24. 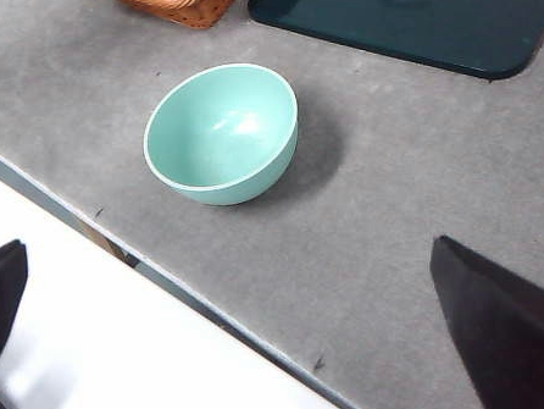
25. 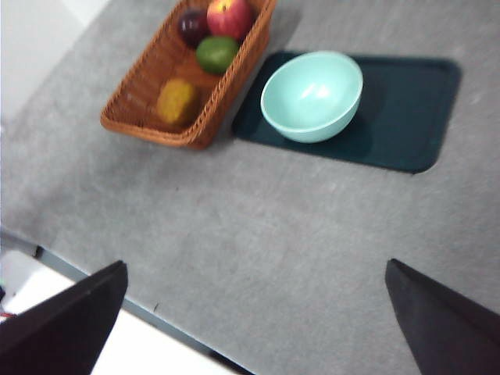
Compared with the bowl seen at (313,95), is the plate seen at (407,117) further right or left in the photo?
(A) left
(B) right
(B)
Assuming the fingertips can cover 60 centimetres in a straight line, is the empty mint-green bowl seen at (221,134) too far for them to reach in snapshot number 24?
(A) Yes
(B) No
(B)
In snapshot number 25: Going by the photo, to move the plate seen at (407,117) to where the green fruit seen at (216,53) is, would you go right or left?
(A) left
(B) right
(A)
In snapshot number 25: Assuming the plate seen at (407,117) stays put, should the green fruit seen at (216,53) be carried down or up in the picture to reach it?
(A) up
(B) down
(B)
